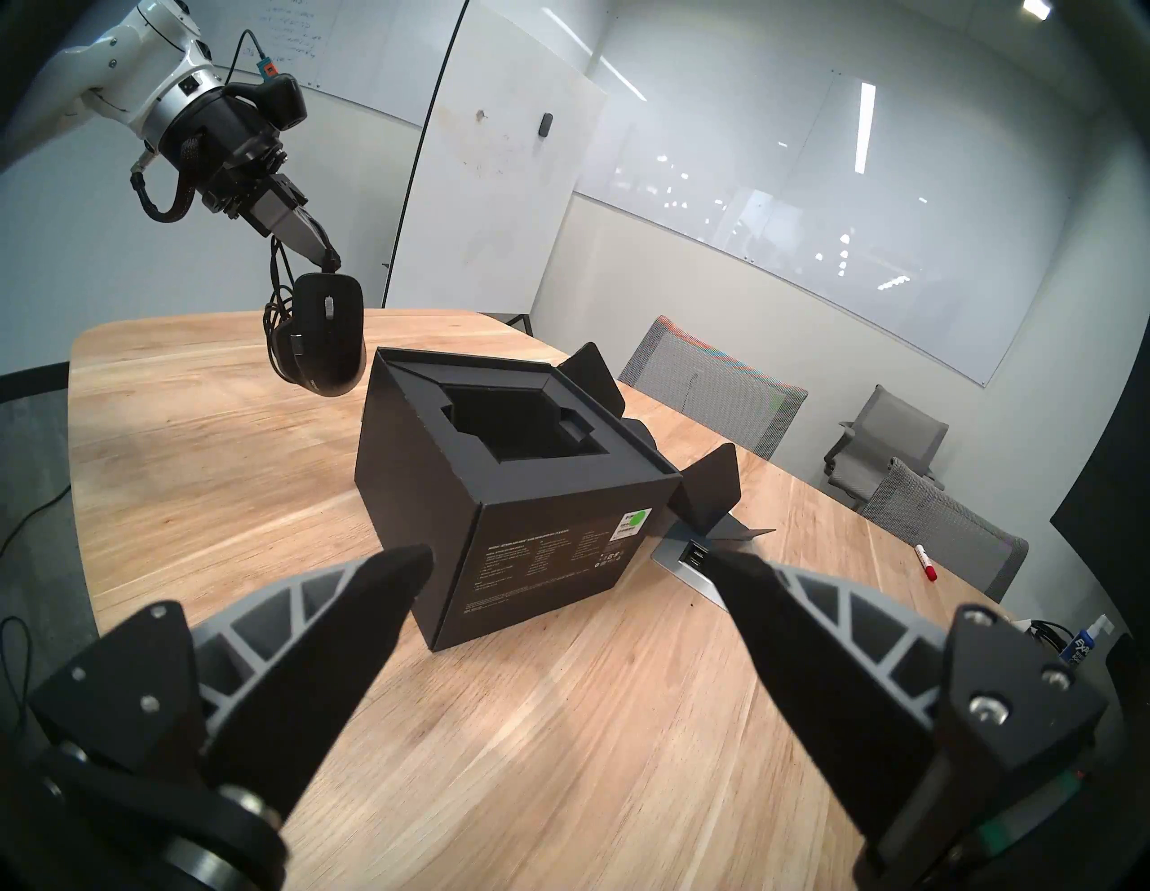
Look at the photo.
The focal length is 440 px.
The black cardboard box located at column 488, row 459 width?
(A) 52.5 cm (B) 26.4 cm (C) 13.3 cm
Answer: (B)
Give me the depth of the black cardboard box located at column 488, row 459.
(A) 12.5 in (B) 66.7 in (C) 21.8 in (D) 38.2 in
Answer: (A)
